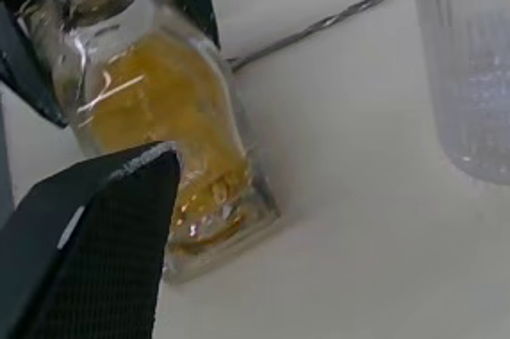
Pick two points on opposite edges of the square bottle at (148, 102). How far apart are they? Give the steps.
True size: about 5.2 cm
Opposite edges: (79, 140), (222, 62)
Size in the image = sqrt((222 - 79)^2 + (140 - 62)^2) = 163 px
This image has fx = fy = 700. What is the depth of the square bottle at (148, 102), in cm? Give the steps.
Depth = focal length * true size / size in the image = 700 * 5.2 / 163 = 22.3 cm
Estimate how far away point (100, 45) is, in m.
0.214
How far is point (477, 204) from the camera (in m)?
0.270
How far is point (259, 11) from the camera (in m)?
0.388
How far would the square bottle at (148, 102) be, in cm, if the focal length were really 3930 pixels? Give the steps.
Depth = focal length * true size / size in the image = 3930 * 5.2 / 163 = 125.4 cm
